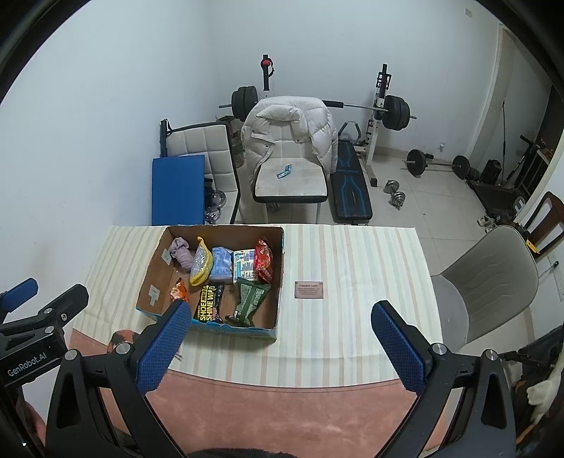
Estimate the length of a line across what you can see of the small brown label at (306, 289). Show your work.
True span ≈ 7.3 cm
Edges: (294, 289), (323, 289)
Span in pixels = 323 - 294 = 29 px
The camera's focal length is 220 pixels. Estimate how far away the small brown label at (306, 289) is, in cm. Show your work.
Distance from the camera = focal length · true span / span in pixels = 220 · 7.3 / 29 = 55.4 cm
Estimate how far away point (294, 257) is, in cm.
59.9
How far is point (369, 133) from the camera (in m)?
1.771
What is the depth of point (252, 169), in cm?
141.4
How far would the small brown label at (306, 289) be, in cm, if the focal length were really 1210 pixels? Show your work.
Distance from the camera = focal length · true span / span in pixels = 1210 · 7.3 / 29 = 304.6 cm
